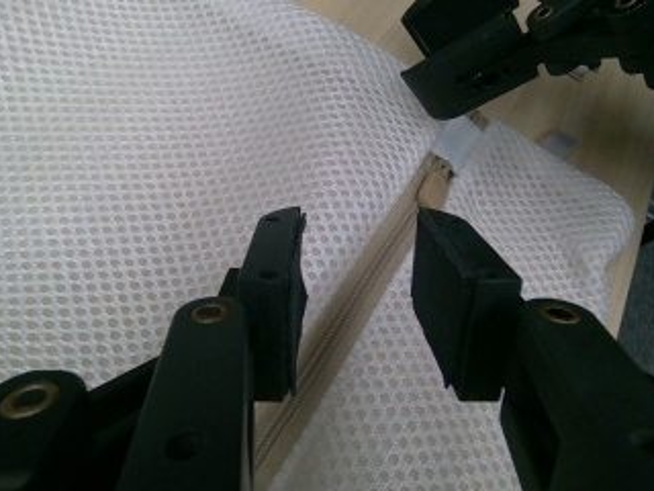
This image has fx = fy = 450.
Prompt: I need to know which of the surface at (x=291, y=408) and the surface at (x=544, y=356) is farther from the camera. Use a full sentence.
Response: Of the surface at (x=291, y=408) and the surface at (x=544, y=356), the camera is farther from the surface at (x=291, y=408).

